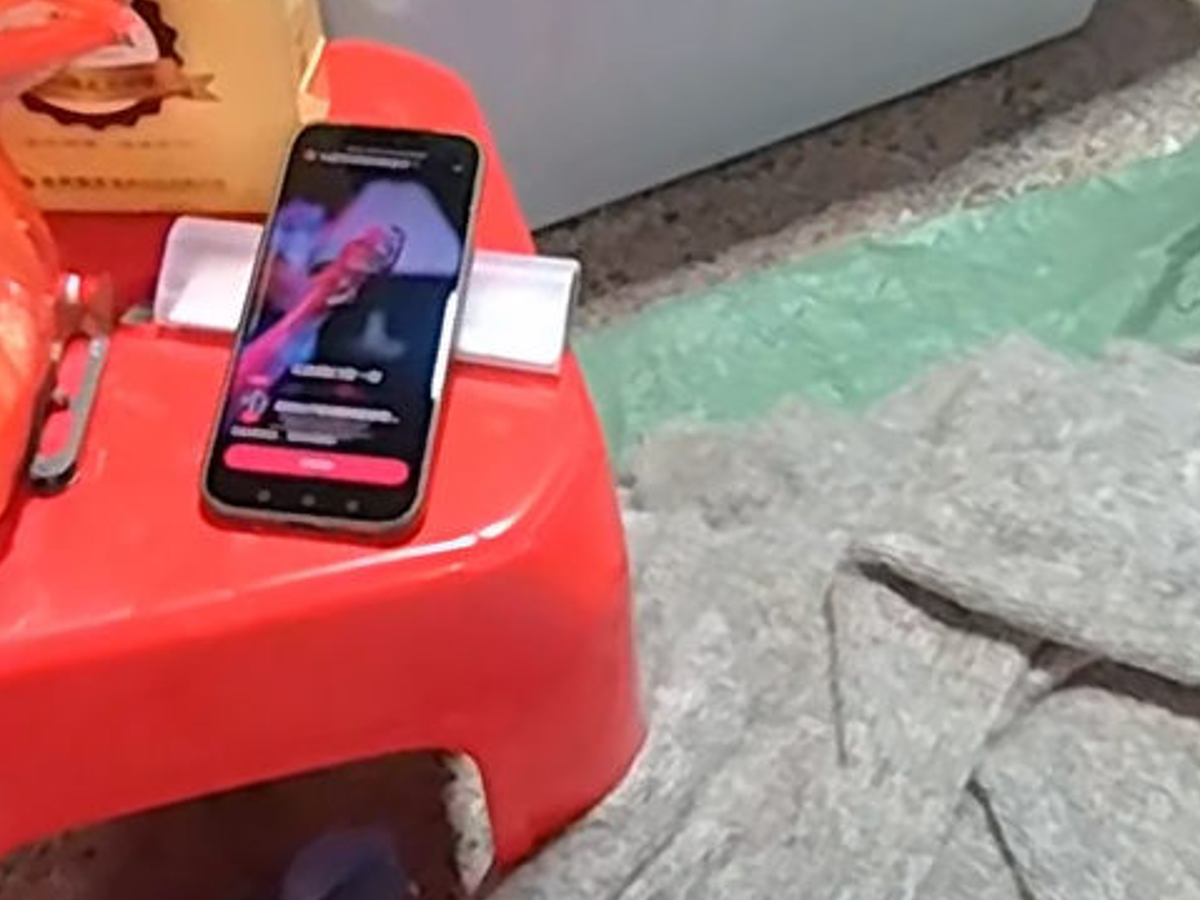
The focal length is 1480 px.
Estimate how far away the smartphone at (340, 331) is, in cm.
53.4
